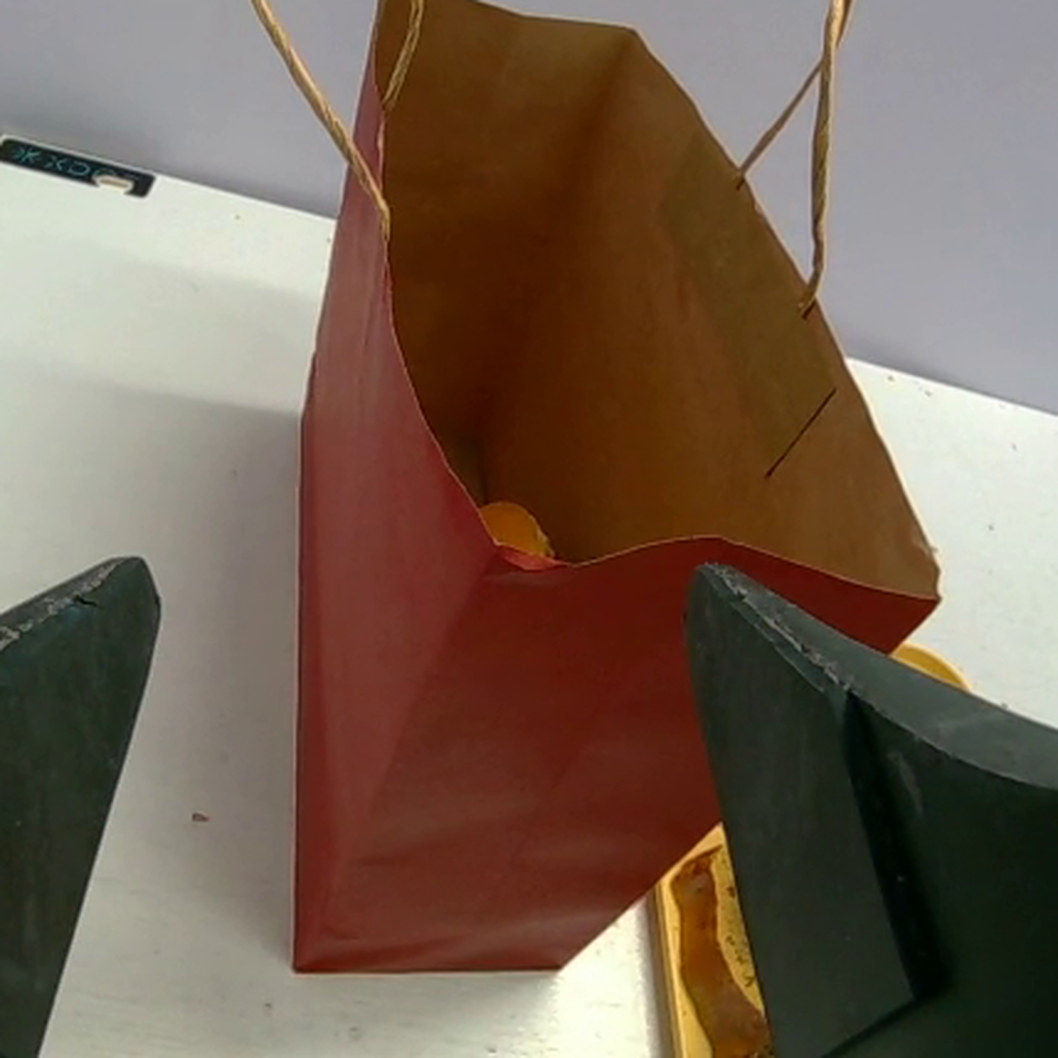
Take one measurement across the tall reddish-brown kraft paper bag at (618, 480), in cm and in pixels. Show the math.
Physical size ~ 36.9 cm
Endpoints: (613, 917), (625, 30)
Size in pixels = sqrt((625 - 613)**2 + (917 - 30)**2) = 887 px
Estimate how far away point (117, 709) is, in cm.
13.4
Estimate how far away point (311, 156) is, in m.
0.725
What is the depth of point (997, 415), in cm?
83.2
